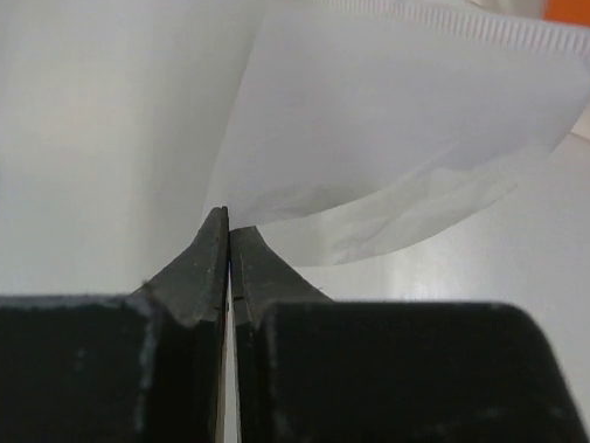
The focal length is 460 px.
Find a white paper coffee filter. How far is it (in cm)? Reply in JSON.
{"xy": [391, 127], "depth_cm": 29.9}
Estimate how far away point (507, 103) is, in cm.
28.2
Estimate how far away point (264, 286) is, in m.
0.083
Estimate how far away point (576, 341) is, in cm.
28.6
